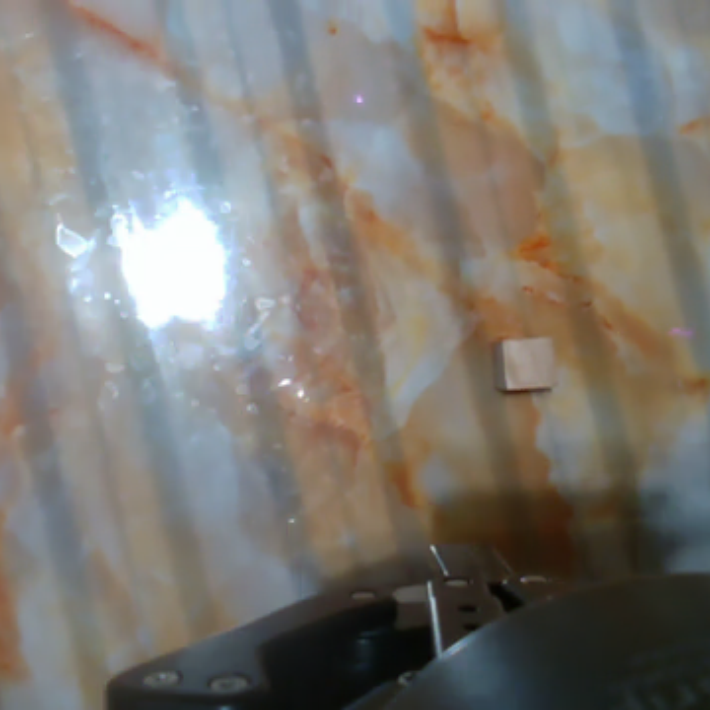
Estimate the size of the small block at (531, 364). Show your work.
Actual size ~ 2.3 cm
Edges: (496, 364), (555, 364)
Size in the image = 555 - 496 = 59 px
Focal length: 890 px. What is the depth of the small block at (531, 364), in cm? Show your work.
Distance from the camera = focal length * actual size / size in the image = 890 * 2.3 / 59 = 34.7 cm
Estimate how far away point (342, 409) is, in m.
0.364
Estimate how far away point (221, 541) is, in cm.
36.2
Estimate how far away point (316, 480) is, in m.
0.363
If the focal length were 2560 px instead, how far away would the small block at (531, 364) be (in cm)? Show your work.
Distance from the camera = focal length * actual size / size in the image = 2560 * 2.3 / 59 = 99.8 cm
